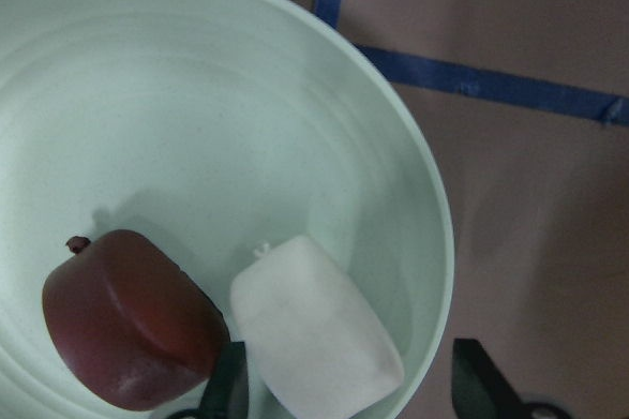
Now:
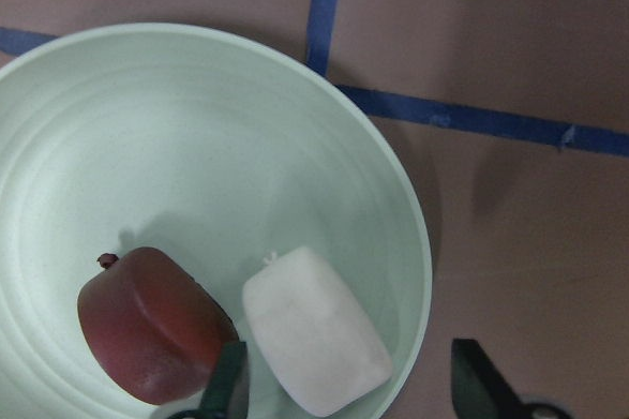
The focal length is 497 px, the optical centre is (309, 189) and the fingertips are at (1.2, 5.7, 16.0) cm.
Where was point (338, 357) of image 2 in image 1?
[340, 365]
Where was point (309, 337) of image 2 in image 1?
[306, 342]
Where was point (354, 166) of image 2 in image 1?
[367, 140]
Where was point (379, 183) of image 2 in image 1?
[396, 161]
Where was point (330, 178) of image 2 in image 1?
[338, 154]
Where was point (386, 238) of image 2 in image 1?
[400, 225]
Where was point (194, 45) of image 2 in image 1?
out of view
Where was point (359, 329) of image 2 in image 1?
[366, 330]
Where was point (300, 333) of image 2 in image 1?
[296, 338]
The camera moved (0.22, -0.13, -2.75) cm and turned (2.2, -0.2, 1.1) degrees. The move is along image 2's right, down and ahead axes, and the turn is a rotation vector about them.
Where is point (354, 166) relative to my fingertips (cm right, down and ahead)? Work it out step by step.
Same point in image 1: (367, 140)
Lens distortion: small
With the camera's turn undone = (367, 140) rotated by (-2.2, 0.2, -1.1) degrees = (368, 158)
Parallax in x = 368 - 354 = 14 px
Pixels from centre = 368 - 309 = 59 px
Depth = (focal length * move right - pixels from centre * move ahead) / parallax = (497 * 0.22 - 59 * (-2.75)) / 14 = (109.34 - (-162.25)) / 14 = 271.59 / 14 = 19.4 cm
Right of the camera = (x - centre x) * depth / focal length = (354 - 309) * 19.4 / 497 = 1.8 cm
Down from the camera = (y - centre y) * depth / focal length = (166 - 189) * 19.4 / 497 = -0.9 cm
From the fingertips = (right, down, depth) - fingertips = (1.8, -0.9, 19.4) - (1.2, 5.7, 16.0) = (0.6, -6.6, 3.4) cm
Is that point where the fingertips would close? no
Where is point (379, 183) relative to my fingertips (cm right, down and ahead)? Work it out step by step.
Same point in image 1: (396, 161)
Lens distortion: small
With the camera's turn undone = (396, 161) rotated by (-2.2, 0.2, -1.1) degrees = (397, 178)
Parallax in x = 397 - 379 = 18 px
Pixels from centre = 397 - 309 = 88 px
Depth = (focal length * move right - pixels from centre * move ahead) / parallax = (497 * 0.22 - 88 * (-2.75)) / 18 = (109.34 - (-242)) / 18 = 351.34 / 18 = 19.5 cm
Right of the camera = (x - centre x) * depth / focal length = (379 - 309) * 19.5 / 497 = 2.7 cm
Down from the camera = (y - centre y) * depth / focal length = (183 - 189) * 19.5 / 497 = -0.2 cm
From the fingertips = (right, down, depth) - fingertips = (2.7, -0.2, 19.5) - (1.2, 5.7, 16.0) = (1.5, -5.9, 3.5) cm
Is that point where the fingertips would close? no
